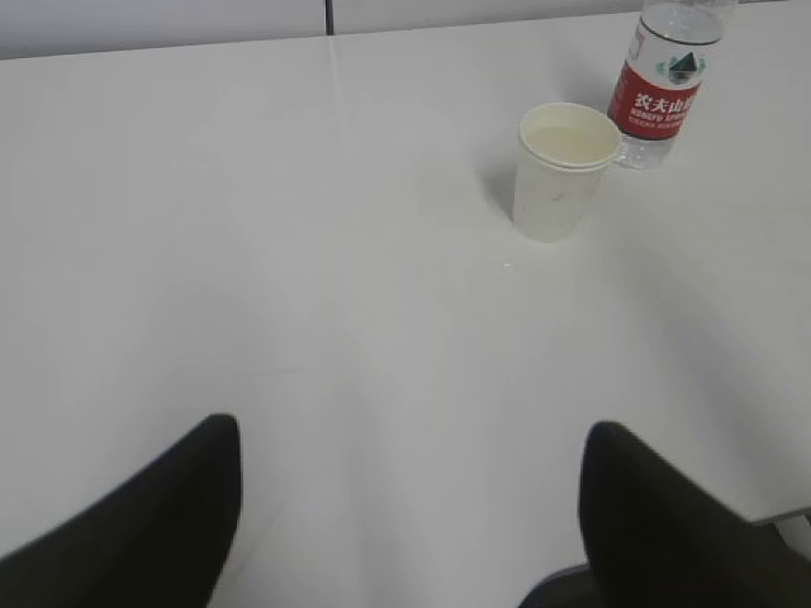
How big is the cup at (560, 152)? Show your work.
Physical span ≈ 10.2 cm
Edge pixels: (518, 230), (586, 106)
Span in pixels = √((586 - 518)² + (230 - 106)²) = 141 px
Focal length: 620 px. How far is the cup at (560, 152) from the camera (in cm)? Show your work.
Distance = focal length · physical span / span in pixels = 620 · 10.2 / 141 = 44.9 cm
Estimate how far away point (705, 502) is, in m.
0.090
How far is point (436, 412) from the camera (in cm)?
38.4
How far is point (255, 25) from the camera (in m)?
0.695
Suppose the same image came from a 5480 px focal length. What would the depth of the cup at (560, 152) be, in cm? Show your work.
Distance = focal length · physical span / span in pixels = 5480 · 10.2 / 141 = 396.4 cm
